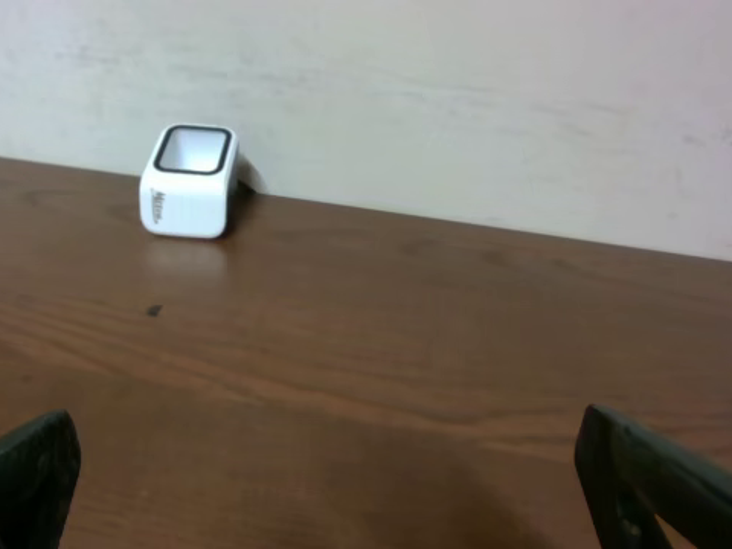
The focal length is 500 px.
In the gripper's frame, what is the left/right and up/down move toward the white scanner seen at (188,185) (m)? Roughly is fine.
0.13 metres to the left / 0.05 metres down
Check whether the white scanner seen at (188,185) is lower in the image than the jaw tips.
No
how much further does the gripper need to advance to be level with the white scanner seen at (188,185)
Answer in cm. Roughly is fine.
About 40 centimetres
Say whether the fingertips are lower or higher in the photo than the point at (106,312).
Lower
